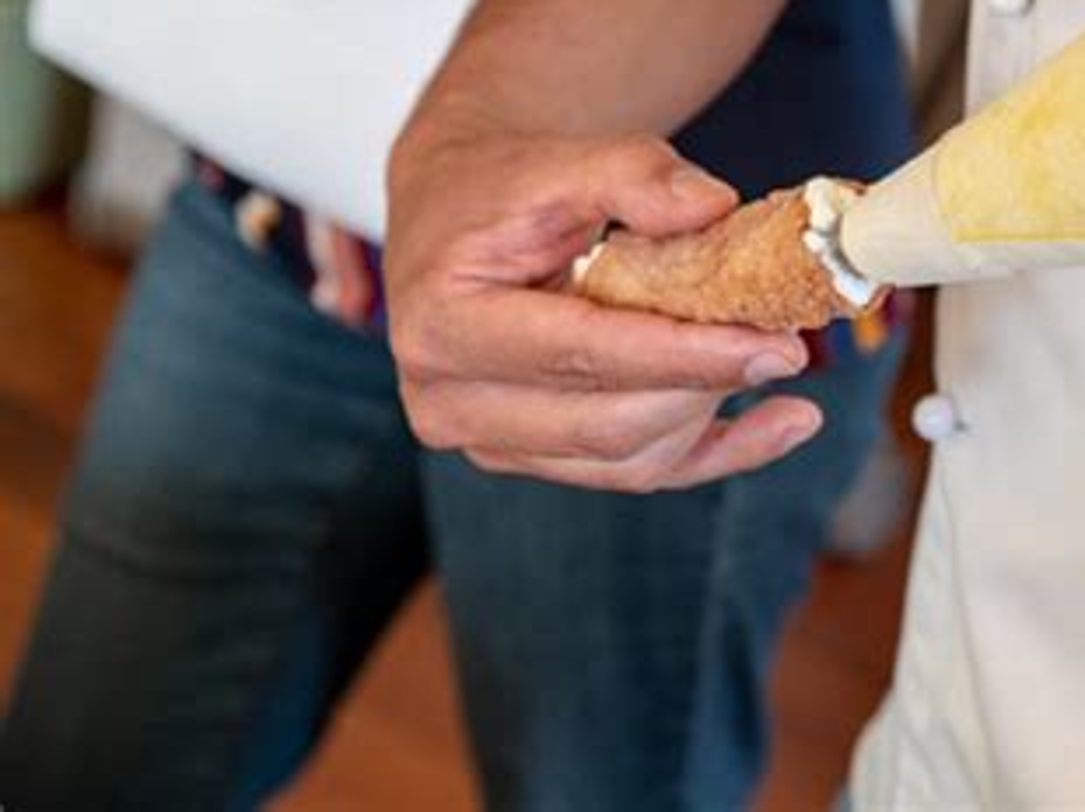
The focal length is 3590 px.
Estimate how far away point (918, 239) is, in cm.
117.6
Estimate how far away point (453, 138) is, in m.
1.47
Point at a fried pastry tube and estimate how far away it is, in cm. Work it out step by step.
Pixel: (740, 267)
Edges: (575, 281), (880, 288)
Span in the image = sqrt((880 - 575)^2 + (288 - 281)^2) = 305 px
Physical span ≈ 10.6 cm
Distance = focal length * physical span / span in the image = 3590 * 10.6 / 305 = 124.8 cm
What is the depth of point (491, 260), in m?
1.38
